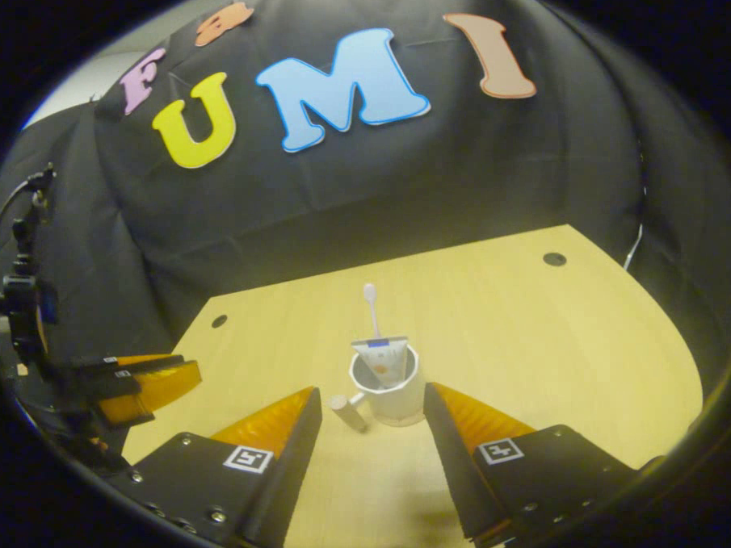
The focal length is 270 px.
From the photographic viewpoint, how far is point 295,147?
1.742ft

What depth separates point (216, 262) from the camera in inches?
29.02

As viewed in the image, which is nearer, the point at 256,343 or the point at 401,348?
the point at 401,348

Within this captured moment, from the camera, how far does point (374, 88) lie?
1.392 ft

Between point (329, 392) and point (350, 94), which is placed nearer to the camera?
point (329, 392)

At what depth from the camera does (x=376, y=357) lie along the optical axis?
213mm

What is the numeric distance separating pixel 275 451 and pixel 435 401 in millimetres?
93

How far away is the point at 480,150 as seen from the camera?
49.0 cm

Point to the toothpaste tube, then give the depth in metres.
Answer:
(382, 358), 0.213 metres

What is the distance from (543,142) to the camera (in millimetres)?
445

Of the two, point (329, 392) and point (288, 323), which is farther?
point (288, 323)

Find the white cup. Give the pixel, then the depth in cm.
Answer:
(390, 392), 23.5 cm

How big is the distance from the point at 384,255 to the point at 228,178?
48.6cm

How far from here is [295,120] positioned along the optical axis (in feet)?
1.602

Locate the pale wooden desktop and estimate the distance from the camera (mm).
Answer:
[574, 345], 284 mm

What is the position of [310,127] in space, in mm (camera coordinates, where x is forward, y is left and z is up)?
(500, 126, 383)

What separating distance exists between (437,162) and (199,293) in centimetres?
89.4

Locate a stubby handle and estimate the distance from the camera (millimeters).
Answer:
(348, 411), 241 millimeters

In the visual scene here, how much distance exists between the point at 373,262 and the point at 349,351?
0.334 meters

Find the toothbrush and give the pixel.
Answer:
[371, 299]

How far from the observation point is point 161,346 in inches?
28.42

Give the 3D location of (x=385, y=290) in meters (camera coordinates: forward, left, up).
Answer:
(0.564, -0.044, -0.042)
